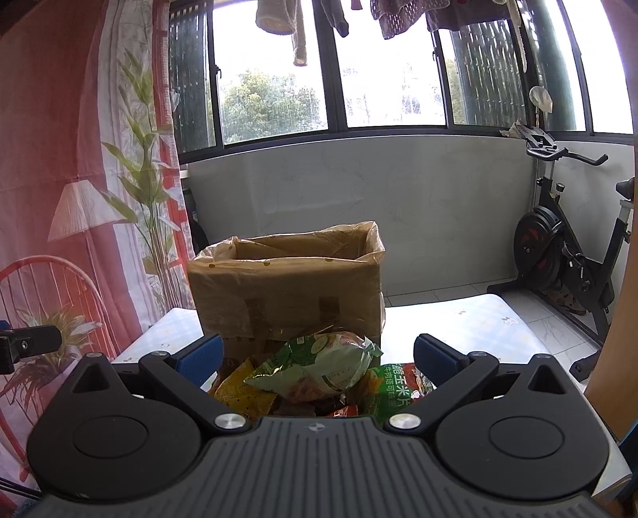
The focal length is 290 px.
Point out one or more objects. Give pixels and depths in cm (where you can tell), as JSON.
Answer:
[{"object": "exercise bike", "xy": [558, 255]}, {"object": "box", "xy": [287, 291], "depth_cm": 42.1}, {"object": "green bag", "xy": [319, 369], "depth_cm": 32.5}, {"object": "yellow bag", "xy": [239, 393], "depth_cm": 35.5}]

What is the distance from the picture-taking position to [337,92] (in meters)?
1.620

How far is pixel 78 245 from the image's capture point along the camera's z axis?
531 mm

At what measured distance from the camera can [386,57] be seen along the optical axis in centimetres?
154.0

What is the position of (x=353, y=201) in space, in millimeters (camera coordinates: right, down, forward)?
(207, -357, 1692)

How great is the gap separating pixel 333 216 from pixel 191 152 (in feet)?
3.266

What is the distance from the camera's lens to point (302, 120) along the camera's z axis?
168.4cm

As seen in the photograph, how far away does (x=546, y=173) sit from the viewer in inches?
49.67

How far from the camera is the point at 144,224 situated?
79.0 centimetres

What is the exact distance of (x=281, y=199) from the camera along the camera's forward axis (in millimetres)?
1684

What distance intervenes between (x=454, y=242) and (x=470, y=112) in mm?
925

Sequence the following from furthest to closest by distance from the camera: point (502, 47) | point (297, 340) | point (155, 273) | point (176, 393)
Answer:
point (502, 47) → point (155, 273) → point (297, 340) → point (176, 393)

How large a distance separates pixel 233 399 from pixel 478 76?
7.691 feet

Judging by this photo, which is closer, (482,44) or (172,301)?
(172,301)

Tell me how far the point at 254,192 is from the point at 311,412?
1.480 meters

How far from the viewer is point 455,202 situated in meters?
1.689

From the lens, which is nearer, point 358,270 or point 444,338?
point 358,270

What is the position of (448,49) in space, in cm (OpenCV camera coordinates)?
(90.9, -148.1, 151.2)
